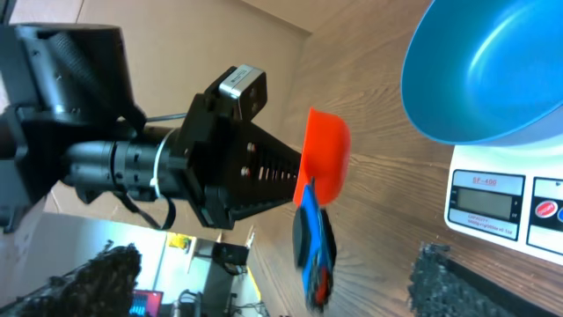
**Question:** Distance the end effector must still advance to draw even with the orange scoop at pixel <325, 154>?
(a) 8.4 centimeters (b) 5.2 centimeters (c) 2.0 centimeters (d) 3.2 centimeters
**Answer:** (a)

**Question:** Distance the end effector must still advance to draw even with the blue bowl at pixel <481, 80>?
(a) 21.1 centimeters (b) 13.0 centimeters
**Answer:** (a)

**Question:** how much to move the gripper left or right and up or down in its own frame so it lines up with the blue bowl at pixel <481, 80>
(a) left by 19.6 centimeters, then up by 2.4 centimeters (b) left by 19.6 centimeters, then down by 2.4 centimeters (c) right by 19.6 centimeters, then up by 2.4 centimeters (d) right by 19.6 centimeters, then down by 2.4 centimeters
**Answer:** (c)

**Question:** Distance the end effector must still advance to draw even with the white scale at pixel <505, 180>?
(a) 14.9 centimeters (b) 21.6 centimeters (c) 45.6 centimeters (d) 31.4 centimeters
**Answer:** (a)

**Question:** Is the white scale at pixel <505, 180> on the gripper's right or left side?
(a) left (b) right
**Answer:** (b)

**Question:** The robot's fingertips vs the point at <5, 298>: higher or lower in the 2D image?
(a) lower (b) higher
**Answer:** (b)

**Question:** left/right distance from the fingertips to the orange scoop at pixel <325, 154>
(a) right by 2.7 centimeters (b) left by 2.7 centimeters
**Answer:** (a)

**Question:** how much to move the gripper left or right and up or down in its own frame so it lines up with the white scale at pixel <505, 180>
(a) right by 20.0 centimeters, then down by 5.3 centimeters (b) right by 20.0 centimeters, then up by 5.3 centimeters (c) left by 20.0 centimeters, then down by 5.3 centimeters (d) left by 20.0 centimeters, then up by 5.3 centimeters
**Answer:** (a)

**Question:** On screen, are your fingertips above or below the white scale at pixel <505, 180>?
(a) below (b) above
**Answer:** (a)

